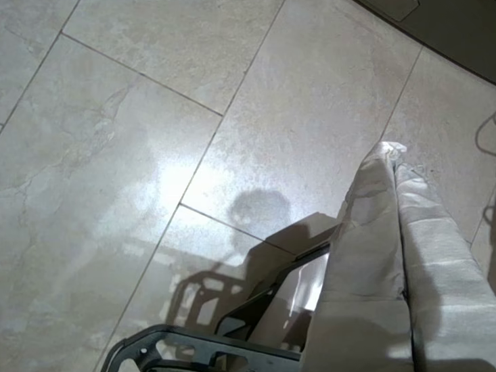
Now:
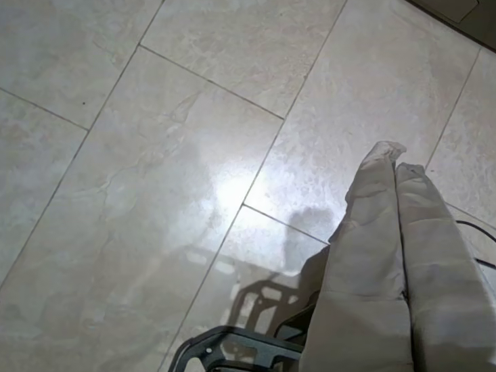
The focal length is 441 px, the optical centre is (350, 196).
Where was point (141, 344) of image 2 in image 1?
[69, 353]
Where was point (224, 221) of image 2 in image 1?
[159, 221]
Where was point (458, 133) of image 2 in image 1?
[399, 132]
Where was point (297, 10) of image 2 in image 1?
[236, 2]
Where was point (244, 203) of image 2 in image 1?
[181, 203]
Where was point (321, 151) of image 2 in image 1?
[262, 149]
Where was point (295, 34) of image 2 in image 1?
[234, 27]
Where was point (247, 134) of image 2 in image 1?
[183, 131]
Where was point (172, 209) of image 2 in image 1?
[102, 210]
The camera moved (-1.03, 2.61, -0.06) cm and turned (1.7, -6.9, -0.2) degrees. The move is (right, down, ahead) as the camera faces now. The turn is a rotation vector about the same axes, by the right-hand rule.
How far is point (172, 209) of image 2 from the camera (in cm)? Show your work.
Match in image 1: (102, 210)
Lens distortion: small
Corrected for the turn = (102, 210) rotated by (-1.7, 6.9, 0.2) degrees = (167, 221)
Disparity in y = 221 - 209 = 12 px
Pixels from centre = 221 - 196 = 25 px
Depth = (focal length × move down - pixels from centre × move ahead) / disparity = (441 × 2.61 - 25 × (-0.06)) / 12 = (1151.01 - (-1.5)) / 12 = 1152.51 / 12 = 96.0 cm
